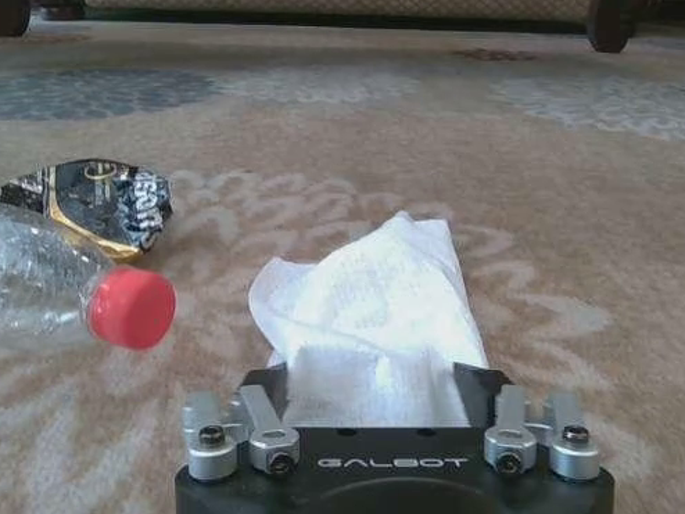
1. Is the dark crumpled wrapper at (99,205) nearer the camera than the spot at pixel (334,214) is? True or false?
true
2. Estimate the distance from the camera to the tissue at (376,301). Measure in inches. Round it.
roughly 10 inches
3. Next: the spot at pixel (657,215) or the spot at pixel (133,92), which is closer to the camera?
the spot at pixel (657,215)
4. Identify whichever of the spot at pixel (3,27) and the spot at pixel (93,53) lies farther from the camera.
the spot at pixel (3,27)
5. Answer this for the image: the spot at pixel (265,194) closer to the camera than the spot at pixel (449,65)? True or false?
true
